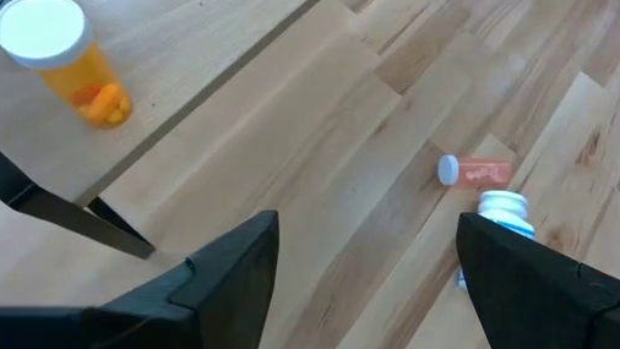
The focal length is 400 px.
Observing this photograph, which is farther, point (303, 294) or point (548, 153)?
point (548, 153)

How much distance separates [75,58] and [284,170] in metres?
0.217

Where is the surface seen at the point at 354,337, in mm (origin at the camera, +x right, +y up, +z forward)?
(35, -126, 310)

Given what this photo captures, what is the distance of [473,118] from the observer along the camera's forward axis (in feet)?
1.252

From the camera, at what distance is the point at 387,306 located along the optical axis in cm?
31.9

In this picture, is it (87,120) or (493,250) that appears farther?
(87,120)

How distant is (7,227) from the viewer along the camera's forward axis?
0.306m

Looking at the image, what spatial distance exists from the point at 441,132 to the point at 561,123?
0.452 feet

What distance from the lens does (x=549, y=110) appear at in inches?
15.54

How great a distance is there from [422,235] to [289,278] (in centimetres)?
11.9

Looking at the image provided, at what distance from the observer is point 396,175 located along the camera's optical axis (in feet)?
1.161

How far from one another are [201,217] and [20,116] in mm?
159

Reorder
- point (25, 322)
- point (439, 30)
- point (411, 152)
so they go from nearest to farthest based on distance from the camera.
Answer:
point (25, 322), point (411, 152), point (439, 30)

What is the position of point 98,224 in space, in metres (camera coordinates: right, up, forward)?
(-0.105, -0.025, 0.206)

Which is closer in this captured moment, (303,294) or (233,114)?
(303,294)

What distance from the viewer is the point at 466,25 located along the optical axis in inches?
16.35

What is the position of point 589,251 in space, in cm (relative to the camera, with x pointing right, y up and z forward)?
(26.2, -7.3, 35.3)

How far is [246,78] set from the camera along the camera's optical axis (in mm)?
366

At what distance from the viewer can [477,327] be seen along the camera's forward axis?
0.322 meters

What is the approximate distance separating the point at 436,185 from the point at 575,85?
0.211 m

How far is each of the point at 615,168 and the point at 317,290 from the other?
0.329 meters

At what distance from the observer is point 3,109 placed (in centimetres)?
18.4

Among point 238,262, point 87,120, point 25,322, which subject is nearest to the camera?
point 25,322
